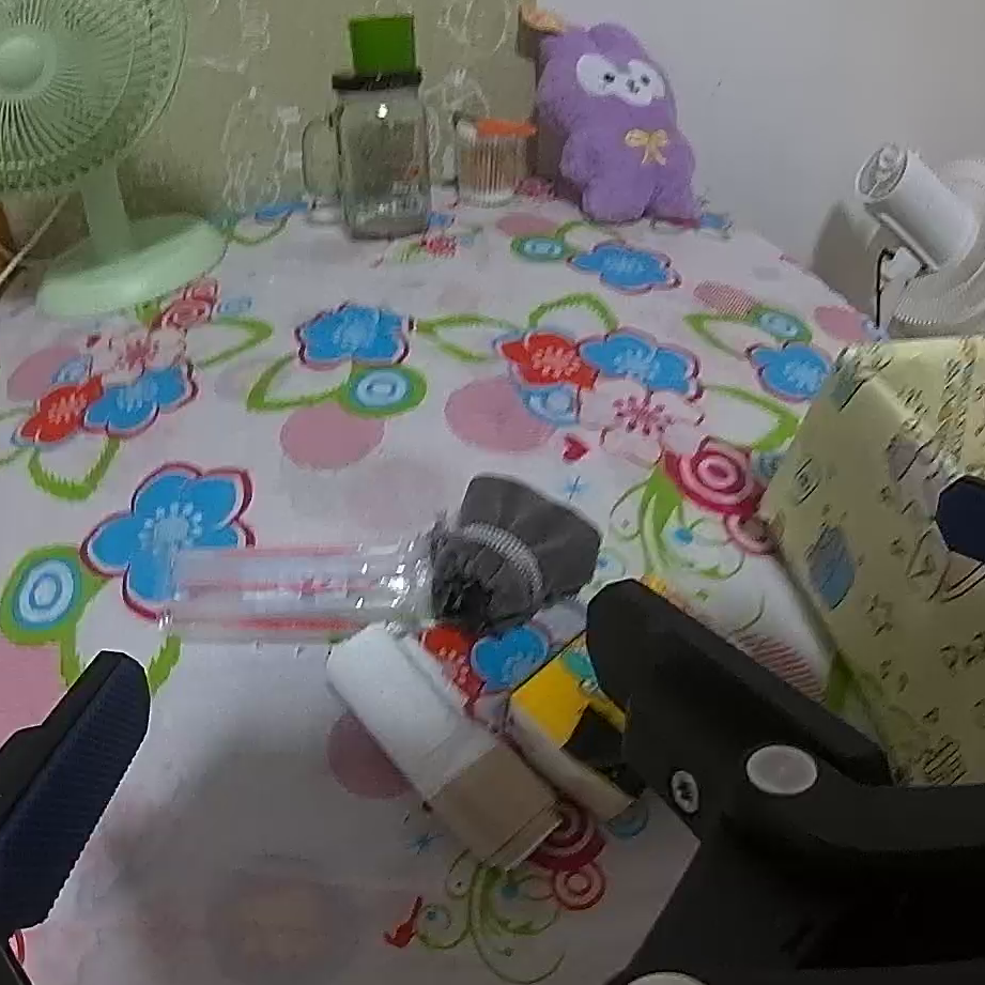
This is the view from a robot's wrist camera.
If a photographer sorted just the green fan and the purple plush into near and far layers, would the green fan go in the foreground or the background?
The foreground.
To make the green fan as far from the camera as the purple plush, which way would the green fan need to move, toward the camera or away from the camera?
Away from the camera.
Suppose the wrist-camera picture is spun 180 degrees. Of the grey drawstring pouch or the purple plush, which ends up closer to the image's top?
The grey drawstring pouch.
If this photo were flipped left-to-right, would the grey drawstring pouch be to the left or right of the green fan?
Left.
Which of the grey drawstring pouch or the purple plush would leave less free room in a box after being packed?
The purple plush.
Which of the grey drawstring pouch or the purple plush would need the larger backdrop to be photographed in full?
The purple plush.
